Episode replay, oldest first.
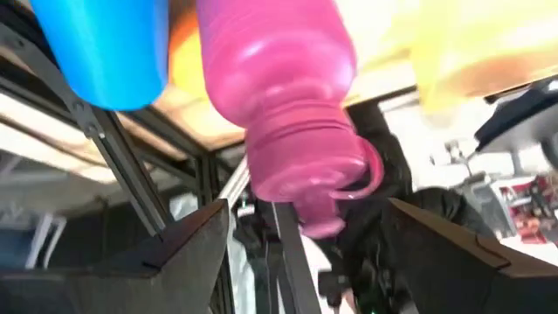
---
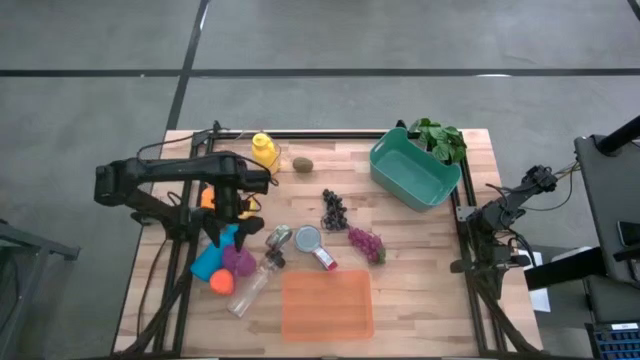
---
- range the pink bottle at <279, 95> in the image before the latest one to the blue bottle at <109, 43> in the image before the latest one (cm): 12.0
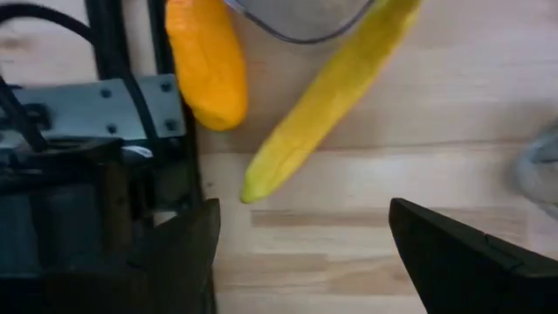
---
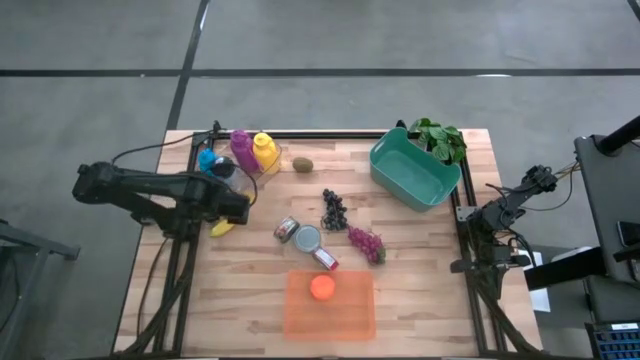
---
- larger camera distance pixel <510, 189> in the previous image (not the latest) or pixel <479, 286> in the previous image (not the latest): pixel <510, 189> in the previous image (not the latest)
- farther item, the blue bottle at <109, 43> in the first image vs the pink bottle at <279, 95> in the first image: blue bottle
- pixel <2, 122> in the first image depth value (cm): 29.7
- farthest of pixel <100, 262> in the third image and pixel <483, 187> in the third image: pixel <483, 187> in the third image
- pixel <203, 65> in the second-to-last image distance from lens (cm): 19.7
